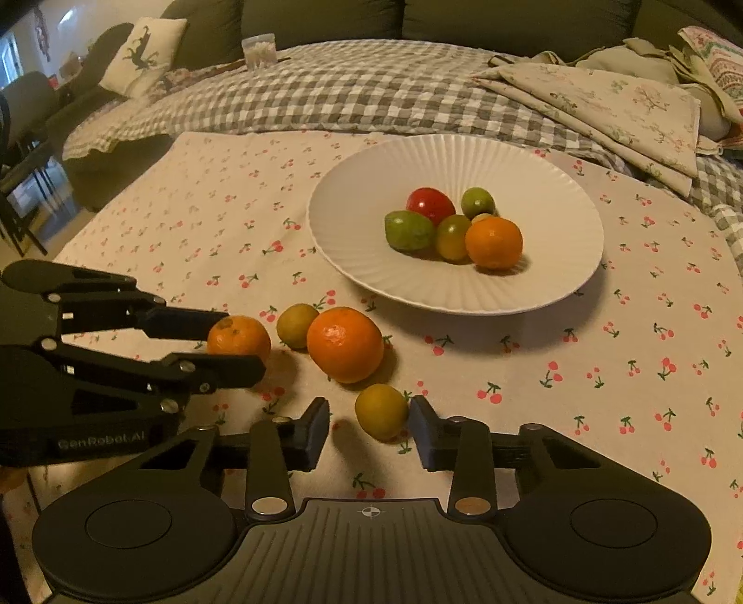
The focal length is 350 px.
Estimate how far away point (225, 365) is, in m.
0.152
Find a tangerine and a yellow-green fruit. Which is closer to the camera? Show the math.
Tangerine: at (238, 337), depth ≈ 17.2 cm
Yellow-green fruit: at (297, 325), depth ≈ 19.9 cm
Depths: 17.2 < 19.9
Answer: tangerine
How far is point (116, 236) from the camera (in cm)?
33.9
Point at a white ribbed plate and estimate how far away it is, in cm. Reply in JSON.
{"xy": [353, 233], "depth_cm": 23.5}
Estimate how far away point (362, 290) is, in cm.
23.8
